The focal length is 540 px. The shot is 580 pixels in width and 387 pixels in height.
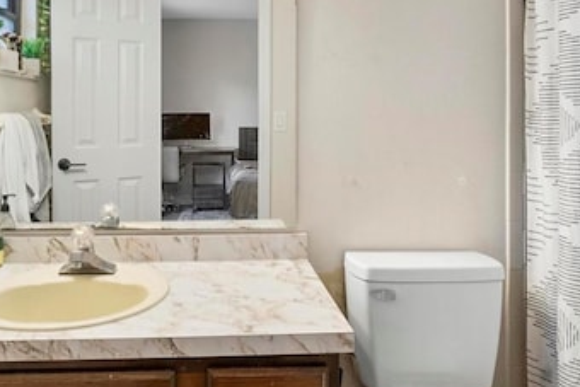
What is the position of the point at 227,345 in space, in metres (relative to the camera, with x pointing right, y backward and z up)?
(-0.12, -1.08, -0.29)

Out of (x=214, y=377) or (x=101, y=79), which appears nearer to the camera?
(x=214, y=377)

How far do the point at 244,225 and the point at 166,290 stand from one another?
0.40m

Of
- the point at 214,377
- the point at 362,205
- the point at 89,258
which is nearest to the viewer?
the point at 214,377

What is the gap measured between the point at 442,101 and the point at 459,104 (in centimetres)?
5

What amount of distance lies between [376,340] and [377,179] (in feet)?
1.54

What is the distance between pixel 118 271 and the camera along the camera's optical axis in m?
1.44

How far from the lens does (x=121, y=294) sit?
1381 millimetres

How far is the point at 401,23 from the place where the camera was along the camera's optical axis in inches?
65.2

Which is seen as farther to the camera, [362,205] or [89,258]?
[362,205]

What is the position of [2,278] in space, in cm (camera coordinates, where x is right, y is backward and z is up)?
(-74, -137, -22)

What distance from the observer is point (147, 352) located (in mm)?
1053

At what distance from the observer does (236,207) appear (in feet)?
5.37

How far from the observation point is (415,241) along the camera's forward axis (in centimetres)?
174

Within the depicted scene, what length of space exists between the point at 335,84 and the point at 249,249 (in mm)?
565

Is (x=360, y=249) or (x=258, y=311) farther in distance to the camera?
(x=360, y=249)

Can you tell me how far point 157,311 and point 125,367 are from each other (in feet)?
0.51

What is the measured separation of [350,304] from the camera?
1.64m

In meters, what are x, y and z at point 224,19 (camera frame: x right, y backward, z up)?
(-0.20, -1.56, 0.52)

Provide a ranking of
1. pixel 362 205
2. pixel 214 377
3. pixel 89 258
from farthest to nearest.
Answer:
pixel 362 205
pixel 89 258
pixel 214 377

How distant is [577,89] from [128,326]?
124 cm

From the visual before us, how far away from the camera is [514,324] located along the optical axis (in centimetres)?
184

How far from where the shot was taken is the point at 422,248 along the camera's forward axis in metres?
1.74
